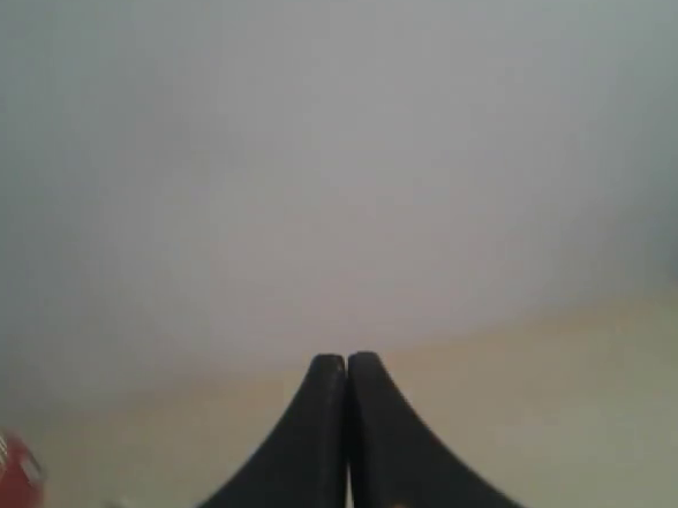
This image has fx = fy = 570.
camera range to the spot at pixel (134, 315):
60 centimeters
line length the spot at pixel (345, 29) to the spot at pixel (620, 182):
32 centimeters
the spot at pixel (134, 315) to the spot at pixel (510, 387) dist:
42 centimeters
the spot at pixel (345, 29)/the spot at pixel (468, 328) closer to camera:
The spot at pixel (345, 29)
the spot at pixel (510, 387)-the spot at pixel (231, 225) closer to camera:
The spot at pixel (231, 225)
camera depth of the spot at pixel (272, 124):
52 centimeters
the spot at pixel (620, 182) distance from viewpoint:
58 centimeters
